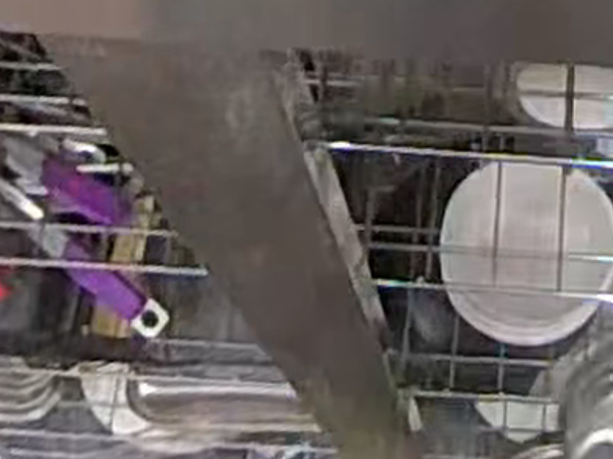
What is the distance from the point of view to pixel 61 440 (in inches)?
65.04

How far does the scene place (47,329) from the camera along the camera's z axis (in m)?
1.250

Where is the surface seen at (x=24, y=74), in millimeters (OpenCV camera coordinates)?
(-242, -139, 1108)

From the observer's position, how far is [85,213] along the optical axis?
97.4 cm

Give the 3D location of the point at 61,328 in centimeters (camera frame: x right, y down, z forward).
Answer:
(-23.4, 9.5, 125.9)

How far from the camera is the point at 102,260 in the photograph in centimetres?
99.9

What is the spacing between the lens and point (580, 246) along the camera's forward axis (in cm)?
85.9

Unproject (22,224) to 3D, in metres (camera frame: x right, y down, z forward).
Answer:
(-0.213, -0.006, 0.984)

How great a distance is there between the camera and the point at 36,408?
127.8cm

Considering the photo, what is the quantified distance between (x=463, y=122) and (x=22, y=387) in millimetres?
610

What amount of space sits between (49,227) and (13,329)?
289mm

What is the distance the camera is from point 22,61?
1.109 m

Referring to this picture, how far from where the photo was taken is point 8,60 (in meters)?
1.125

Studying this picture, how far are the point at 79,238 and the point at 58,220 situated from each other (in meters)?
0.022

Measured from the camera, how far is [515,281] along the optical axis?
0.877 m
